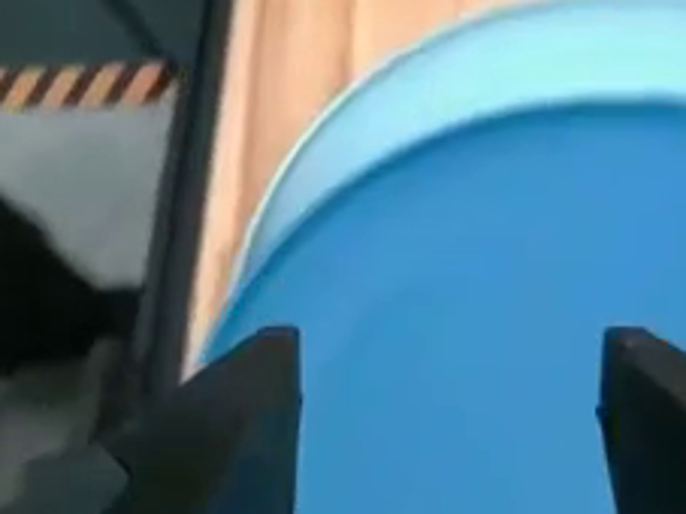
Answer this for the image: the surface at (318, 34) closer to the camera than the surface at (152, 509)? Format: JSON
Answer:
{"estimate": false}
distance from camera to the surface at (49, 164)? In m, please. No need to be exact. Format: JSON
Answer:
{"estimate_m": 1.33}
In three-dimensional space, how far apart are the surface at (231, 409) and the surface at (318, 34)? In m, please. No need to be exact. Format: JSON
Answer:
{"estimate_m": 0.33}
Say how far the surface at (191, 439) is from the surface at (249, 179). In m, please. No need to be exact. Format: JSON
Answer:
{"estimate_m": 0.30}
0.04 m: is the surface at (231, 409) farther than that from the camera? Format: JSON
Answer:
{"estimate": true}
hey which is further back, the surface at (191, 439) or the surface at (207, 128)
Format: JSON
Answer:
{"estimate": "surface at (207, 128)"}
